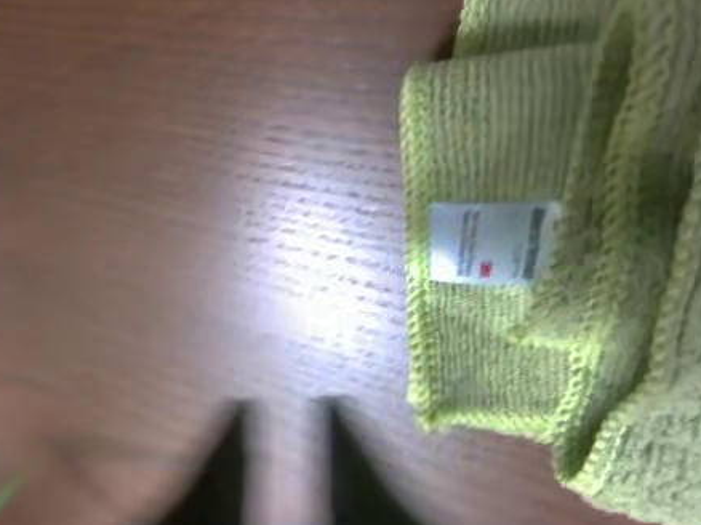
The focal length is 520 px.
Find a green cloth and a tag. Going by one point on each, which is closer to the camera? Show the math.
Green cloth: pixel (607, 104), depth ≈ 9.0 cm
Tag: pixel (493, 239), depth ≈ 11.0 cm
Comparison: 9.0 < 11.0
Closer to the camera: green cloth
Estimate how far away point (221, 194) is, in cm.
15.0
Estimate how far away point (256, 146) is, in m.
0.14
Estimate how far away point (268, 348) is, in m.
0.17
